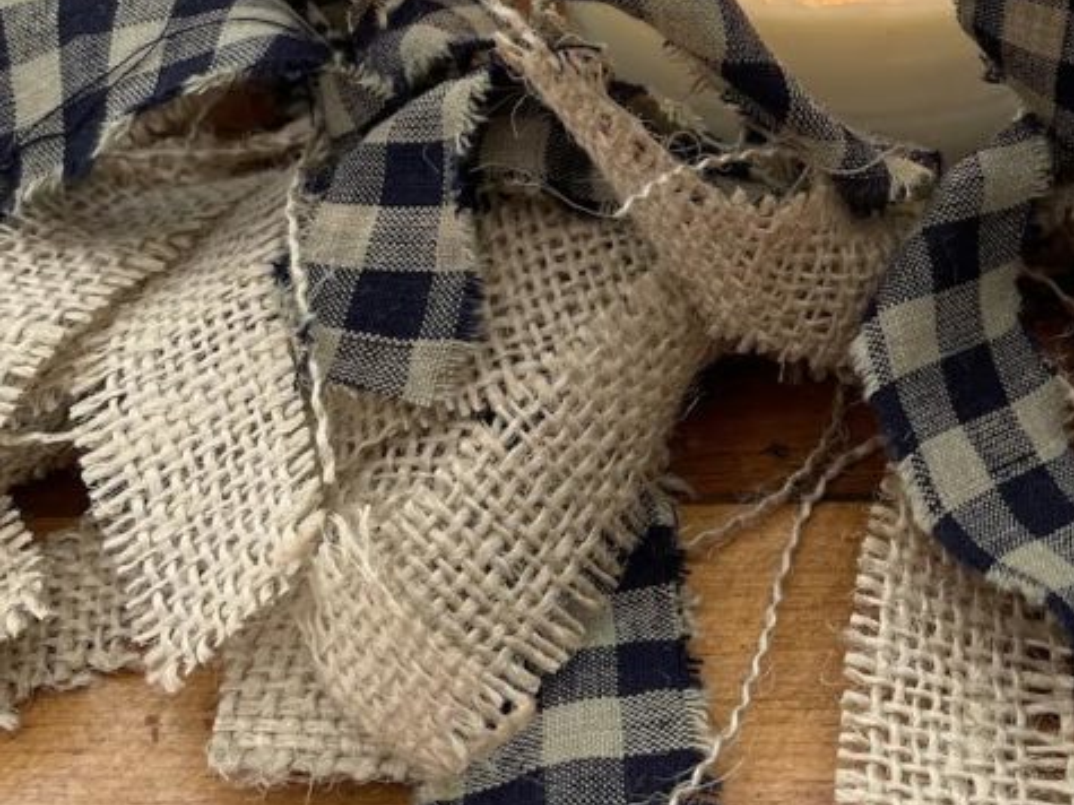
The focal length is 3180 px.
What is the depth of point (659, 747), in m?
0.43
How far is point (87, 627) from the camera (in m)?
0.45
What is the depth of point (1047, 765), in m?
0.43
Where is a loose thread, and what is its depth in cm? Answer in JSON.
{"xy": [747, 681], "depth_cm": 44.6}
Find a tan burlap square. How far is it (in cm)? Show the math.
Pixel: (500, 494)
Opposite edges: (376, 745), (631, 231)
Size in the image = √((631 - 376)² + (745 - 231)²) = 574 px
Physical size ≈ 8.1 cm
Distance from the camera = focal length · physical size / size in the image = 3180 · 8.1 / 574 = 44.9 cm
